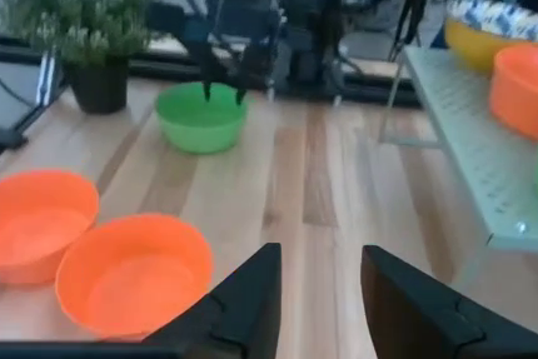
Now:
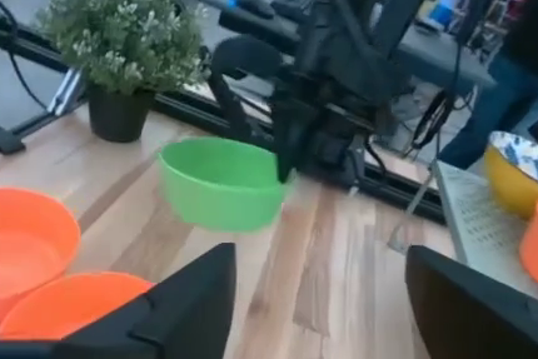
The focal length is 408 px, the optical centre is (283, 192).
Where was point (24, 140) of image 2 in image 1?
[25, 133]
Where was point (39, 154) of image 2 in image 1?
[42, 142]
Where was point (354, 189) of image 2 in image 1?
[338, 99]
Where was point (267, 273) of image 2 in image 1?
[272, 189]
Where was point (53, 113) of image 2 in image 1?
[41, 104]
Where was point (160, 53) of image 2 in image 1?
[118, 15]
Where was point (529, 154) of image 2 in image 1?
[490, 14]
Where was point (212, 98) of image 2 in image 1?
[180, 49]
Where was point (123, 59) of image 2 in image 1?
[85, 30]
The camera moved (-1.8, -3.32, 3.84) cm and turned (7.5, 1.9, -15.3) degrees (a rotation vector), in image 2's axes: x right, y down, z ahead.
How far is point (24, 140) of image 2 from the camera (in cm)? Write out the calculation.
In image 1: (25, 133)
Lens distortion: small
Corrected for the turn = (25, 133) rotated by (-7.5, -1.9, 15.3) degrees = (29, 118)
Shift in y = 118 - 140 = -22 px
Pixels from centre = 118 - 192 = -74 px
Depth = (focal length × move down - pixels from centre × move ahead) / shift = (408 × (-3.32) - (-74) × 3.84) / (-22) = (-1354.56 - (-284.16)) / (-22) = -1070.4 / (-22) = 48.7 cm
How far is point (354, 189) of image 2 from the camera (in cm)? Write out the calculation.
In image 1: (338, 99)
Lens distortion: small
Corrected for the turn = (338, 99) rotated by (-7.5, -1.9, 15.3) degrees = (339, 169)
Shift in y = 169 - 189 = -20 px
Pixels from centre = 169 - 192 = -23 px
Depth = (focal length × move down - pixels from centre × move ahead) / shift = (408 × (-3.32) - (-23) × 3.84) / (-20) = (-1354.56 - (-88.32)) / (-20) = -1266.24 / (-20) = 63.3 cm
